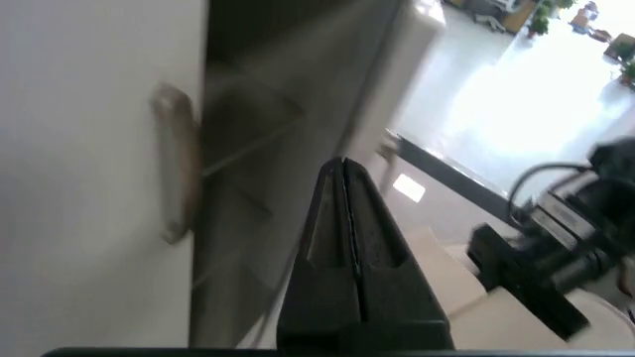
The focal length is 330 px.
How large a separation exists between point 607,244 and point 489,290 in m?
0.09

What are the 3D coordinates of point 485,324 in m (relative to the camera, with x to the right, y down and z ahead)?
(0.124, 0.105, 0.238)

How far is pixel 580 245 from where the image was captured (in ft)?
0.80

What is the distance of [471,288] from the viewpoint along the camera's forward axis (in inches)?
10.29

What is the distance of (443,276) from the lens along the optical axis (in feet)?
0.89

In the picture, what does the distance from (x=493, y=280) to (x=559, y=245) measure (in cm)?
5.7

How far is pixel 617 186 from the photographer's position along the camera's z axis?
0.26 meters

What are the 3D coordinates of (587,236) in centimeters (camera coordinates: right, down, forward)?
(20.8, 4.1, 24.7)

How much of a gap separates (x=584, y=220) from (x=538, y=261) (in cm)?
4.7

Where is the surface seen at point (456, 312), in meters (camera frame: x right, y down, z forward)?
(0.109, 0.101, 0.252)

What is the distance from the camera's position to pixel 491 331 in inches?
9.18

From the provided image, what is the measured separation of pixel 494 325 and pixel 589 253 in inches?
3.74

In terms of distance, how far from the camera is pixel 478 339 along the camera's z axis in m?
0.23

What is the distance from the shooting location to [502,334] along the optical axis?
9.04 inches

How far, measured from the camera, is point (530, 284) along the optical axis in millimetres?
260

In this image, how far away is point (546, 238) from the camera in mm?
265
